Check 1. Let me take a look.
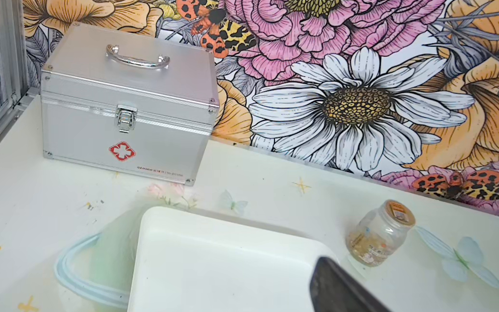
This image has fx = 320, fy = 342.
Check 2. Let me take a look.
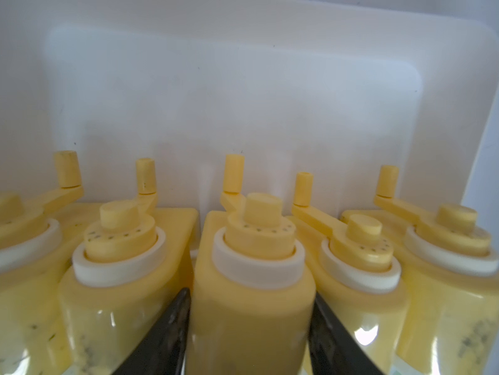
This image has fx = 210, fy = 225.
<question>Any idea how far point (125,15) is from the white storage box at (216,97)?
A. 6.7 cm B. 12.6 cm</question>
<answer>A</answer>
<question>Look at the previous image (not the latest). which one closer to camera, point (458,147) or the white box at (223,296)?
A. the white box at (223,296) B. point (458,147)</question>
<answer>A</answer>
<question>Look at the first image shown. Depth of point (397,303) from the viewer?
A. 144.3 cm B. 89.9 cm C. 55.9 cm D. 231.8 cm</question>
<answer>C</answer>
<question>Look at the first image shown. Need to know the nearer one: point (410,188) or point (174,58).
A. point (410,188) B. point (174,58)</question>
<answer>B</answer>
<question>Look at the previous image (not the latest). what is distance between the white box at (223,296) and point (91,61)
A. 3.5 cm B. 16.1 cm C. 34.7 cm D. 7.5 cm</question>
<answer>C</answer>
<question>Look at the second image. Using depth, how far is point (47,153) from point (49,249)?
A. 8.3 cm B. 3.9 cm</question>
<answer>A</answer>
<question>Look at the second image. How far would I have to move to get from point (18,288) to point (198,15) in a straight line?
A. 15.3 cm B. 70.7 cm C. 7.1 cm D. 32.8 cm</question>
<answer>A</answer>
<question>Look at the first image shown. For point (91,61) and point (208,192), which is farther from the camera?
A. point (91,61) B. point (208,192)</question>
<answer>B</answer>
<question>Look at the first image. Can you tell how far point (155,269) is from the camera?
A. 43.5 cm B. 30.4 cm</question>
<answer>A</answer>
